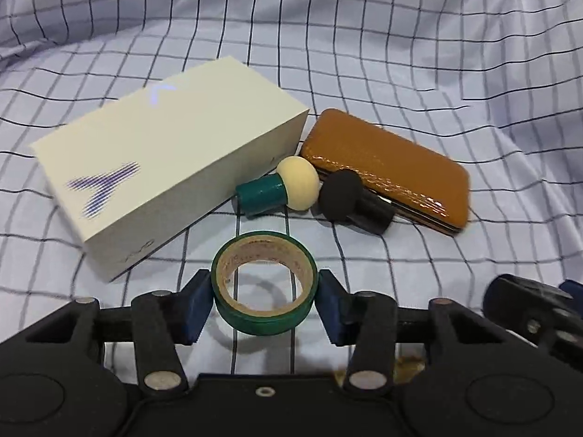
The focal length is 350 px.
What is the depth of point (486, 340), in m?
0.073
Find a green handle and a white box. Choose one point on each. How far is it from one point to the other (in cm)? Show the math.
Green handle: at (278, 189), depth: about 23.2 cm
White box: at (170, 159), depth: about 19.6 cm
Gap in the image plane: about 6.5 cm
Depth gap = 23.2 - 19.6 = 3.6 cm
Distance = sqrt(gap in the image plane^2 + depth gap^2) = sqrt(6.5^2 + 3.6^2) = 7.4 cm
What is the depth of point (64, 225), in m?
0.211
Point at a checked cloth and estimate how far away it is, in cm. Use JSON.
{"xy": [357, 33], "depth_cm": 38.9}
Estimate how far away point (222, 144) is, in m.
0.211
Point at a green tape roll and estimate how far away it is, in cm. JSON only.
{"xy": [264, 285], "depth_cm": 20.4}
